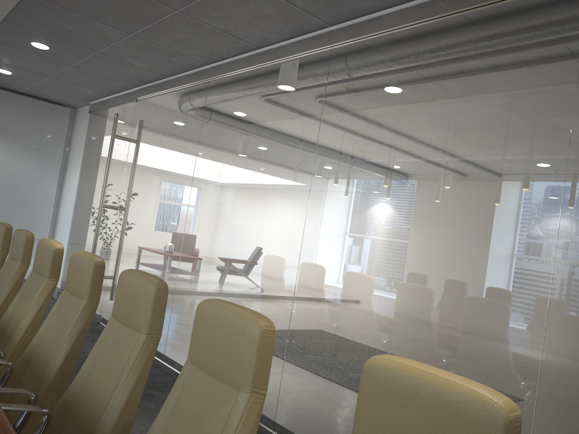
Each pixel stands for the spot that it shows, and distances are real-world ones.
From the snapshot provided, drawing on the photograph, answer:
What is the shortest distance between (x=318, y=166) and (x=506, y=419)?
3.20 meters

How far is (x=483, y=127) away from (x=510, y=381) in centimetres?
150

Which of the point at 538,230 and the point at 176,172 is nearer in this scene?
the point at 538,230

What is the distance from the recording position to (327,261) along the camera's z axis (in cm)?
394

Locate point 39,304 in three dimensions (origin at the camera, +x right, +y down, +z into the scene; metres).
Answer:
(-1.71, 0.60, 3.43)

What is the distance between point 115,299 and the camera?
2.56 metres

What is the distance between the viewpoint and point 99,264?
9.55 ft

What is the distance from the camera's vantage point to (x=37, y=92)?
28.5 ft

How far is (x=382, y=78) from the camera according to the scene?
3.78 m

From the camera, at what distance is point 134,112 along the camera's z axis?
288 inches

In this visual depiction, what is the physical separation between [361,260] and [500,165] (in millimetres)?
1192

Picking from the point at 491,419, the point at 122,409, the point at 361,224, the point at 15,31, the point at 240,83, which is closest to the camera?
the point at 491,419

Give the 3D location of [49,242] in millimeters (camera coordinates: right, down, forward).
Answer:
(-1714, 180, 3580)

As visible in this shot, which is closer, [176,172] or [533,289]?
[533,289]

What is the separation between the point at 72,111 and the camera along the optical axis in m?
9.58

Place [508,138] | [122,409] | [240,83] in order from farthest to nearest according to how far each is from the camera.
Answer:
[240,83] → [508,138] → [122,409]

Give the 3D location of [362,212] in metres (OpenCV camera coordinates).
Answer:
(0.54, -0.04, 3.74)

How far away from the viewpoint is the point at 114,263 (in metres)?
7.07

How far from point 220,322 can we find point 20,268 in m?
2.99

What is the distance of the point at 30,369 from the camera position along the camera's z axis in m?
2.98

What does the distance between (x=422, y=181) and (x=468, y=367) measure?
121 cm

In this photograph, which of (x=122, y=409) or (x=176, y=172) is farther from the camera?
(x=176, y=172)

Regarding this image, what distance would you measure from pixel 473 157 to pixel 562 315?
106cm
